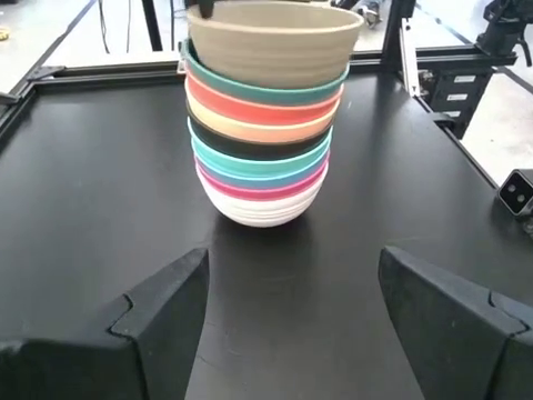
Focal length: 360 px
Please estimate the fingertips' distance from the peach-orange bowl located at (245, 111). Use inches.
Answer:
~8.1 inches
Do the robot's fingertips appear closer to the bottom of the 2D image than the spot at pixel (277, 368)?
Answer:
no
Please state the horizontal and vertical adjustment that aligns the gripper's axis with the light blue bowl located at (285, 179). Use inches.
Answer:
right 0.4 inches, then down 1.6 inches
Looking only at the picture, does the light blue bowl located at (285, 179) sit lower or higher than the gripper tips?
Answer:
higher
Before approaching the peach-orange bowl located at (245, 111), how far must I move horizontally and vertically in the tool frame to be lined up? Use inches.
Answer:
left 1.0 inches, then up 1.0 inches
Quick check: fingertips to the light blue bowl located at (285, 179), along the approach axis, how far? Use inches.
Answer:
~9.4 inches
